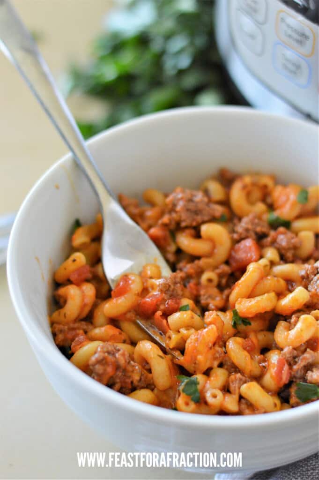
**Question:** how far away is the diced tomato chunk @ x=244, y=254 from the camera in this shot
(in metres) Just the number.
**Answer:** 0.382

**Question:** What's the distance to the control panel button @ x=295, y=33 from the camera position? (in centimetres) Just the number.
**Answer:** 37.5

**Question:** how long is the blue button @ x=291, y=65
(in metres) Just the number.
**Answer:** 0.024

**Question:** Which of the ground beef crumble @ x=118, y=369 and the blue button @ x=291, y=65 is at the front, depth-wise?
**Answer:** ground beef crumble

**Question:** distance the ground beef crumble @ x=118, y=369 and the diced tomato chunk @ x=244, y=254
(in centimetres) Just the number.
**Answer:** 9.2

